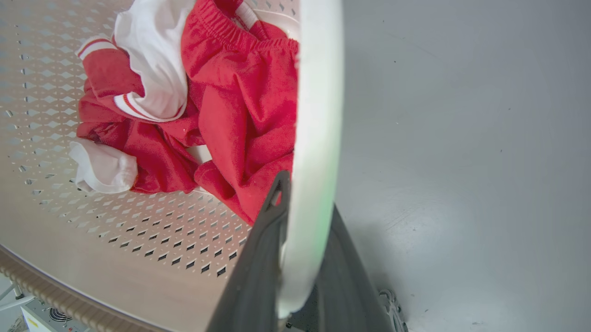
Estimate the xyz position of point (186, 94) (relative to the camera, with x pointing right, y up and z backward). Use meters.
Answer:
(-0.100, 0.065, -0.209)

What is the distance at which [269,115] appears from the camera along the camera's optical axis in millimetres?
173

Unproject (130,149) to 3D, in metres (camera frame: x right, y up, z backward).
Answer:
(-0.167, 0.014, -0.228)

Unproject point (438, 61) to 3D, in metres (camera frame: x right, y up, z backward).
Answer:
(0.213, 0.150, -0.324)

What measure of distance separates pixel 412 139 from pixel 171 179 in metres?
0.345

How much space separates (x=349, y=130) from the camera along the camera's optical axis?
1.251ft

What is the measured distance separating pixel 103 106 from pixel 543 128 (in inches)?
21.44

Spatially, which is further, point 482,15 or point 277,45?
point 482,15

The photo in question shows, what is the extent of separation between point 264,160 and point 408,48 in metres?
0.299

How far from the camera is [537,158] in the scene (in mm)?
312

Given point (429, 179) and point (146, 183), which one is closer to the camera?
point (146, 183)

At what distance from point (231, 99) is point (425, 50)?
31.0 cm

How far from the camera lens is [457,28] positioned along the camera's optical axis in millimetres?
309

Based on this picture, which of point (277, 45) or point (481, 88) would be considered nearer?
point (277, 45)

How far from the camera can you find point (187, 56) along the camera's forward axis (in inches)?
7.39

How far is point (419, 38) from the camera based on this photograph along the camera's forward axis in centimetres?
32.5

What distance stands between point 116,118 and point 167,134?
0.046m

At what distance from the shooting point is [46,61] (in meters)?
0.212

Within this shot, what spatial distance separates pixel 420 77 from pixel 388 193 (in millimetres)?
192

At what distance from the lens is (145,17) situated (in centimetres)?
19.0

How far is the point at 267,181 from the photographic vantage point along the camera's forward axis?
0.172 metres
